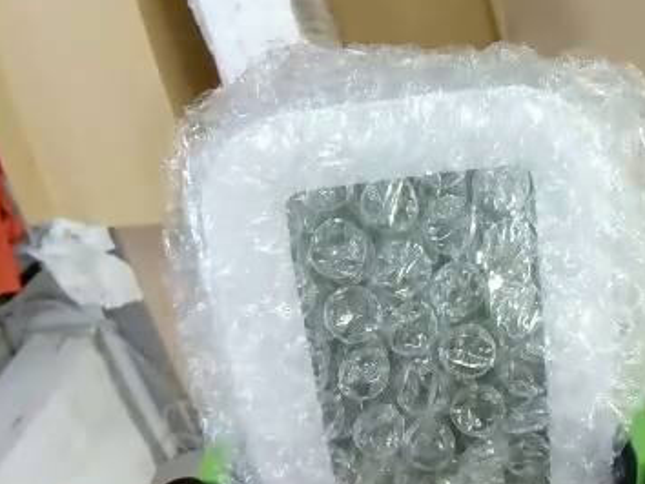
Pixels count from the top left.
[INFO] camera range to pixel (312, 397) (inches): 4.1
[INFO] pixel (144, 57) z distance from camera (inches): 13.7
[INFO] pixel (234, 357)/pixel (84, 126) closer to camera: pixel (234, 357)
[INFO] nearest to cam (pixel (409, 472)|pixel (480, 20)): pixel (409, 472)
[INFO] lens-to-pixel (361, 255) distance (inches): 3.9
